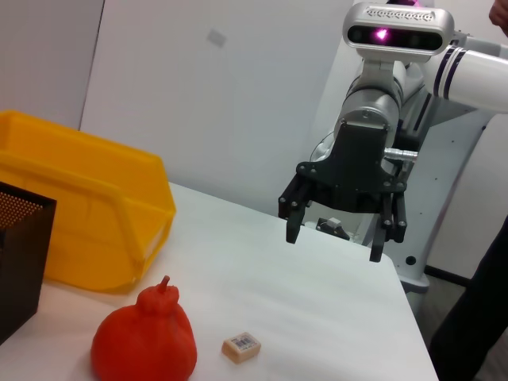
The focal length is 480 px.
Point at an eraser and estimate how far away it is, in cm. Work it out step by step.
Location: (242, 346)
Edge pixels: (225, 355), (257, 339)
Size in the image = √((257 - 225)² + (355 - 339)²) = 36 px
Physical size ≈ 3.4 cm
Depth = focal length · physical size / size in the image = 480 · 3.4 / 36 = 45.3 cm
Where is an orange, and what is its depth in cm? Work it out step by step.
Location: (147, 342)
Edge pixels: (98, 328), (191, 328)
Size in the image = 191 - 98 = 93 px
Physical size ≈ 7.2 cm
Depth = focal length · physical size / size in the image = 480 · 7.2 / 93 = 37.2 cm
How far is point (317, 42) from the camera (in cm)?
81.9
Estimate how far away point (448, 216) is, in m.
2.851
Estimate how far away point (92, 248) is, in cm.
46.0
